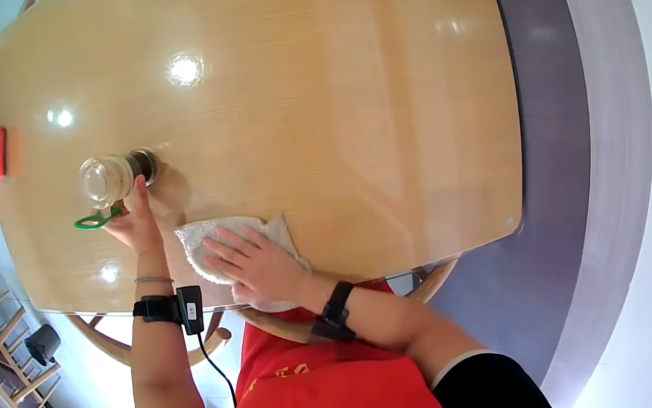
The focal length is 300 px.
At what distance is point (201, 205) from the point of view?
1.436ft

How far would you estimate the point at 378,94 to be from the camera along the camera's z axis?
108.0 cm

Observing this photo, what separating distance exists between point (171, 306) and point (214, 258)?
0.110 m

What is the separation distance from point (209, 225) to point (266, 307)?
0.164 m

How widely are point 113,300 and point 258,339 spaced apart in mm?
334

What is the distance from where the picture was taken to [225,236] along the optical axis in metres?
0.430

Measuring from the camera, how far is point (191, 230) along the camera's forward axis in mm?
427

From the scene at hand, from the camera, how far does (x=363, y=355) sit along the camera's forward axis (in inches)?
16.25

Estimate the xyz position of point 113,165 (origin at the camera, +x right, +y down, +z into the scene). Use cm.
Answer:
(-25.0, -3.9, 27.8)

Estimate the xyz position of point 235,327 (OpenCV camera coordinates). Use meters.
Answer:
(-0.338, 0.472, 1.006)

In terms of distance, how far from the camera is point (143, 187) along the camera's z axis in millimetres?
337

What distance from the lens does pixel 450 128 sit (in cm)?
76.2

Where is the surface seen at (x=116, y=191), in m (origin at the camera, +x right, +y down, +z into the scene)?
(-0.249, -0.008, 0.287)

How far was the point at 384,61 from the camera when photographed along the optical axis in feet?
3.215

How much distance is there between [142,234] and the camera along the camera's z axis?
34.6 centimetres
